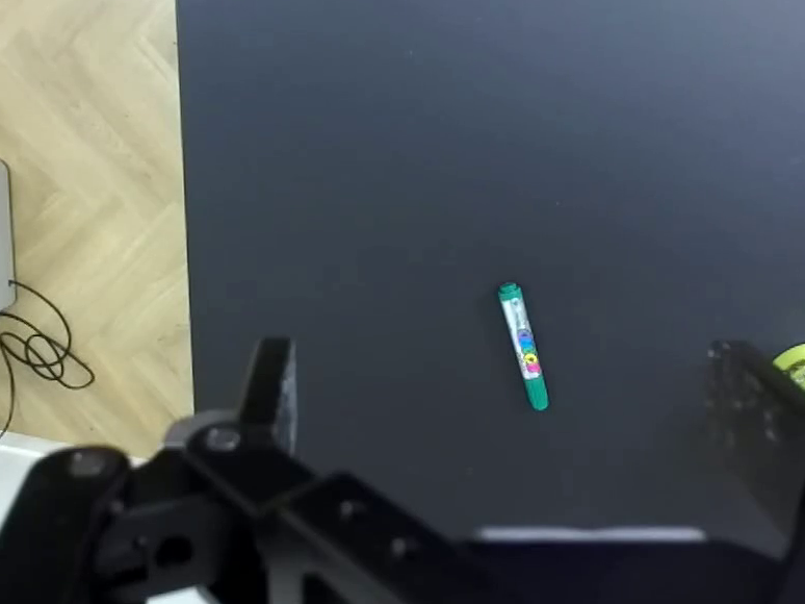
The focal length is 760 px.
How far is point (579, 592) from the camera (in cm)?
8.7
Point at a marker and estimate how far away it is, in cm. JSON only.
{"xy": [511, 296], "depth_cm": 65.0}
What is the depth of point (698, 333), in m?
0.64
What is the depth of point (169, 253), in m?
1.56
